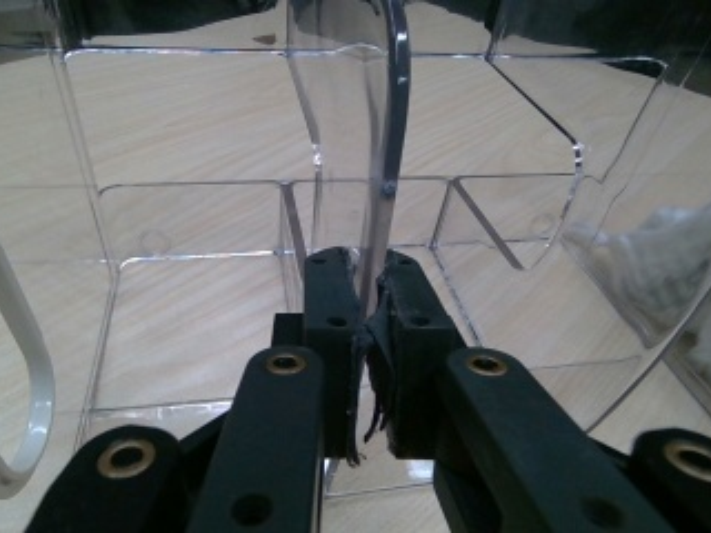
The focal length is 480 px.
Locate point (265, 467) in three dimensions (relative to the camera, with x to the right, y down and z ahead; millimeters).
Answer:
(-10, 22, 53)

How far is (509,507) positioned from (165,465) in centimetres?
3.9

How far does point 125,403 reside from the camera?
0.172m

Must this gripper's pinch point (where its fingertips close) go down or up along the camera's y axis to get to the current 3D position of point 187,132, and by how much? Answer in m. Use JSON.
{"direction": "up", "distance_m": 0.099}

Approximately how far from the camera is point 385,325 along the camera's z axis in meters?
0.087

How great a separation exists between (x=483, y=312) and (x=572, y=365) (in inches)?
1.71

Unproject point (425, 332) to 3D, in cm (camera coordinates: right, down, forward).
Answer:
(1.1, 1.1, 7.9)

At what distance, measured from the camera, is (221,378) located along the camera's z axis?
0.605 ft

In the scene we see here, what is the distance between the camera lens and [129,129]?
0.311 metres

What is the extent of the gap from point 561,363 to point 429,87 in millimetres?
276

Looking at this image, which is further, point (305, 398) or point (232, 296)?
point (232, 296)

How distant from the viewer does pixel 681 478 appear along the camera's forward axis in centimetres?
5.7

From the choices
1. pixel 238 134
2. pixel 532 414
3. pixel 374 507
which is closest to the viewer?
pixel 532 414

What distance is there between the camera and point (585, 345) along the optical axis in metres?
0.224

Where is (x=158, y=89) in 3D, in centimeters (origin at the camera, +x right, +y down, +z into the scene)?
(-15.1, -13.6, 35.9)

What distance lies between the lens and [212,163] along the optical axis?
293 mm

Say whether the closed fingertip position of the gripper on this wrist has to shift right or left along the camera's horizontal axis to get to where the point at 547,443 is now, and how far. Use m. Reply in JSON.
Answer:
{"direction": "right", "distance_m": 0.022}

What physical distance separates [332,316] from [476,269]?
7.20 inches

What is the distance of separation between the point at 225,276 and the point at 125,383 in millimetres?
67

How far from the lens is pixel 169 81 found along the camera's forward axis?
37.2 cm

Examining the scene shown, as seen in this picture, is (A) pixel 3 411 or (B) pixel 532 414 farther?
(A) pixel 3 411

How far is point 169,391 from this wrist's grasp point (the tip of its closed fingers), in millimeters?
103

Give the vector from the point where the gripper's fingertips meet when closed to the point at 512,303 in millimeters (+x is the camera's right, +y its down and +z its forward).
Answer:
(75, 10, 126)

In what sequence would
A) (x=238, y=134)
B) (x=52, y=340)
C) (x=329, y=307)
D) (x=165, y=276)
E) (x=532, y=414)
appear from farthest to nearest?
(x=238, y=134) > (x=165, y=276) > (x=52, y=340) > (x=329, y=307) > (x=532, y=414)

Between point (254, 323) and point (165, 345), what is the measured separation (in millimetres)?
38

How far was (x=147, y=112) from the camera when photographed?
33.2cm

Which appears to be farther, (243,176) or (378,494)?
(243,176)
